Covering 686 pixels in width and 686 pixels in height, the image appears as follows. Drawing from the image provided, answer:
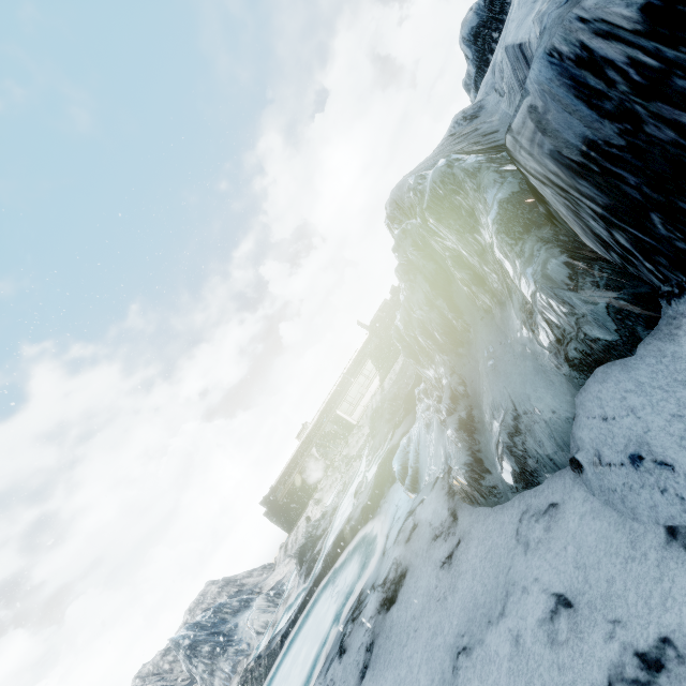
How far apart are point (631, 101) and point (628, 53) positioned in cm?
34

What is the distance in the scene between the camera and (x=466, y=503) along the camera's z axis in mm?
6859

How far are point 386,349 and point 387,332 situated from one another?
6.62 feet

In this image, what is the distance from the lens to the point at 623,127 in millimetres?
2918

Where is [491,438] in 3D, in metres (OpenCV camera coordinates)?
(2.54, 1.64, 5.88)

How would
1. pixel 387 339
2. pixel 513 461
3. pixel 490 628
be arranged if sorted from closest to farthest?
pixel 490 628 → pixel 513 461 → pixel 387 339

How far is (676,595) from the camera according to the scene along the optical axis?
107 inches

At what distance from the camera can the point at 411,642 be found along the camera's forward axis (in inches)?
236

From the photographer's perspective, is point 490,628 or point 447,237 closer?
point 490,628

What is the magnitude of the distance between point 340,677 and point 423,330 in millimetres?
7735

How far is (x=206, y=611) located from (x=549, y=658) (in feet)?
120

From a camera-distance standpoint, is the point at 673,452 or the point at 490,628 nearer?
the point at 673,452

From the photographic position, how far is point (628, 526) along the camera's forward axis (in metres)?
3.46

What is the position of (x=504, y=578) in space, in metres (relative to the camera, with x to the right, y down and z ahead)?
(2.23, 3.26, 4.75)

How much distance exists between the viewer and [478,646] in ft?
14.5

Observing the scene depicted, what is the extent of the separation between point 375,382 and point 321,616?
2697 centimetres

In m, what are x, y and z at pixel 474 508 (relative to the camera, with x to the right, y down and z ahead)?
(2.51, 3.17, 6.56)

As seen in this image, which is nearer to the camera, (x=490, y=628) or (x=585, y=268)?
(x=585, y=268)

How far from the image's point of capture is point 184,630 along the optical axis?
2670 cm

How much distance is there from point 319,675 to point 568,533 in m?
8.49

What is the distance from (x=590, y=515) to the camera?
4.00 meters

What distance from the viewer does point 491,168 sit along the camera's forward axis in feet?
15.5

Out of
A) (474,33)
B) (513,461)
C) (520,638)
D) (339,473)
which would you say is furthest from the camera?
(339,473)
